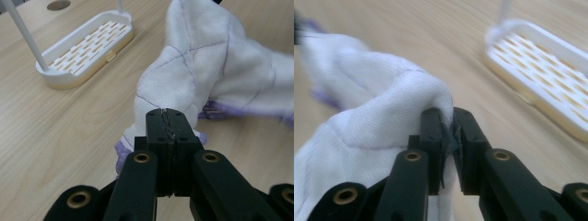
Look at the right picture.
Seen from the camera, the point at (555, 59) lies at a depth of 8.8 inches.
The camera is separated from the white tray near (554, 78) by 8.2 inches.
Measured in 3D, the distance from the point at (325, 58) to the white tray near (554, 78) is 8.2 inches.
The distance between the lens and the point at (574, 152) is 7.1 inches.
